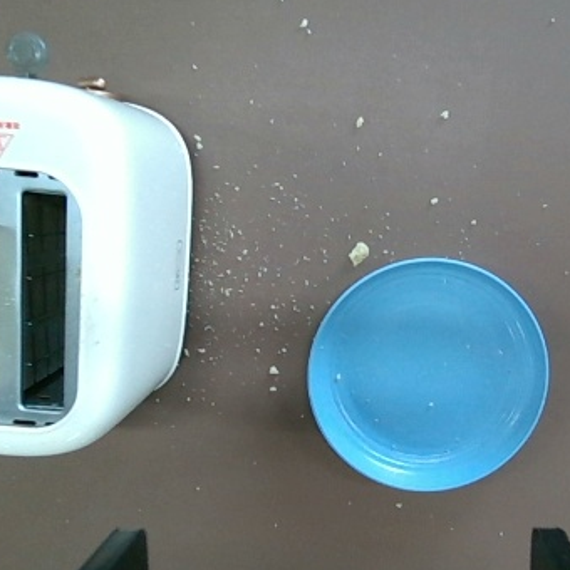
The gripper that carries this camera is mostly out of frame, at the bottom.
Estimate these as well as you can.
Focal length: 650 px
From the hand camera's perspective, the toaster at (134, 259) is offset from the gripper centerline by 7 centimeters up.
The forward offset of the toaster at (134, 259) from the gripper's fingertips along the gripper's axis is 23 centimeters.
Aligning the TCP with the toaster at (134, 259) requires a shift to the left.
